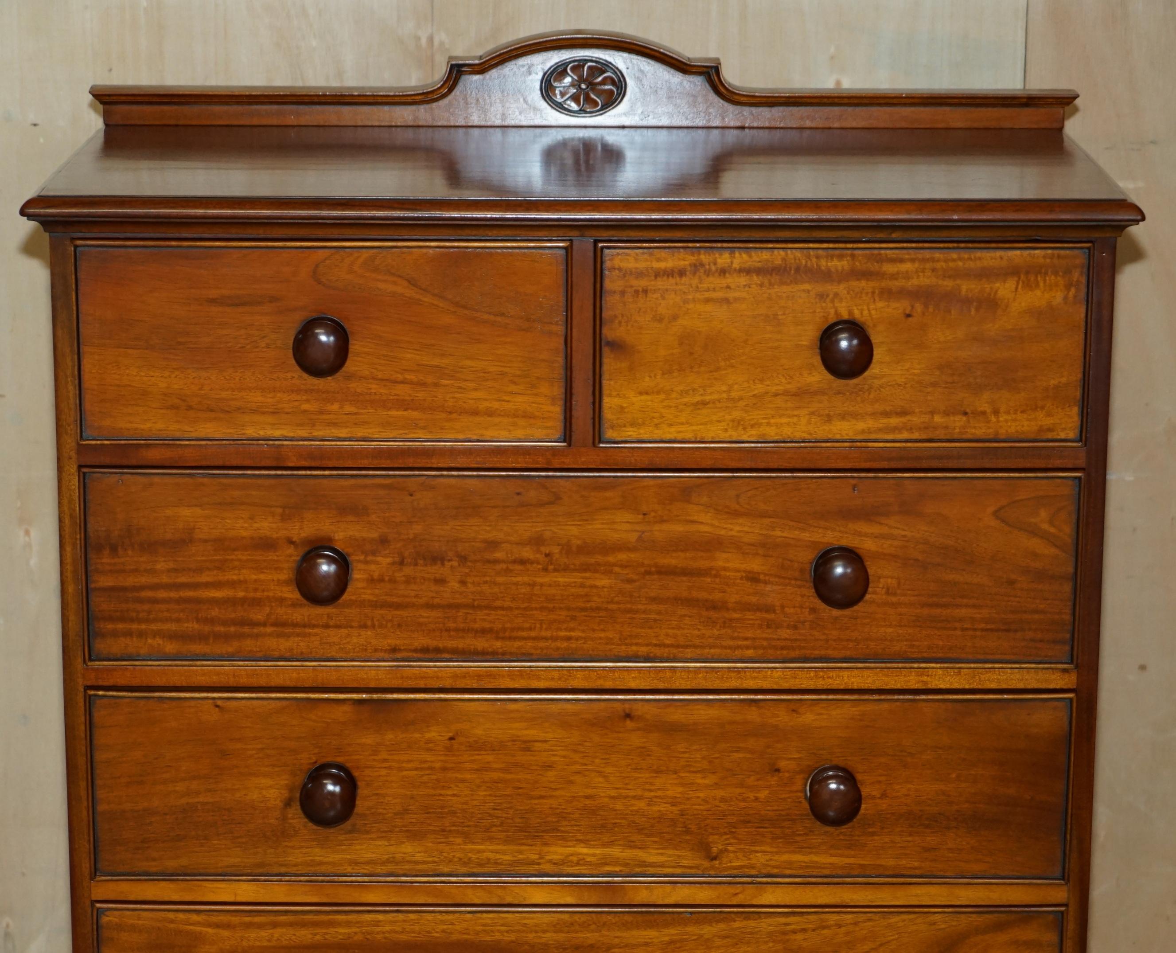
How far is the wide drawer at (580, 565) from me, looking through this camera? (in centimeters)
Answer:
Close to 180.9 centimeters.
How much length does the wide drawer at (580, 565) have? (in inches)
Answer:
Around 35.9 inches, longest side.
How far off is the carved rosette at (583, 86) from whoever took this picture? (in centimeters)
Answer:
Its depth is about 209.3 centimeters.
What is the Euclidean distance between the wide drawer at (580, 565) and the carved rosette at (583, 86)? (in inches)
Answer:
Around 22.6 inches.
